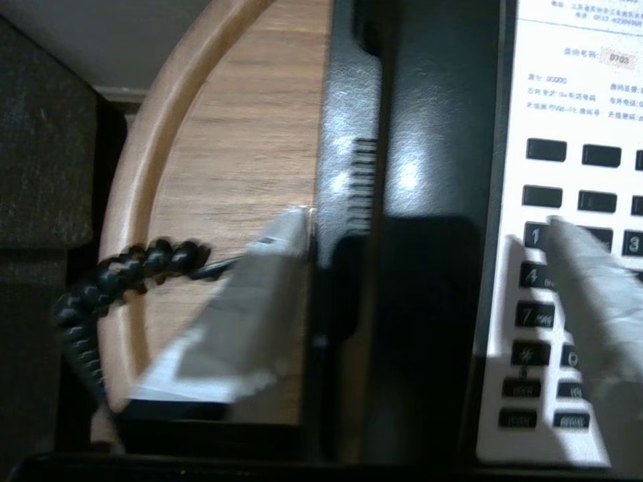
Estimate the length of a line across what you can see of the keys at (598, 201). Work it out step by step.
Real span ≈ 1.6 cm
Opposite edges: (578, 200), (615, 203)
Span in the image = √((615 - 578)² + (203 - 200)²) = 37 px
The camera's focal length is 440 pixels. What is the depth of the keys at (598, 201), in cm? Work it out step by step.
Distance = focal length × real span / span in the image = 440 × 1.6 / 37 = 19.0 cm
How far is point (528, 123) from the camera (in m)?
0.177
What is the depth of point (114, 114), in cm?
73.9
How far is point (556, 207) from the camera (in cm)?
17.8
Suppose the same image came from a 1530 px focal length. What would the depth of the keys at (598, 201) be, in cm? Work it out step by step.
Distance = focal length × real span / span in the image = 1530 × 1.6 / 37 = 66.2 cm
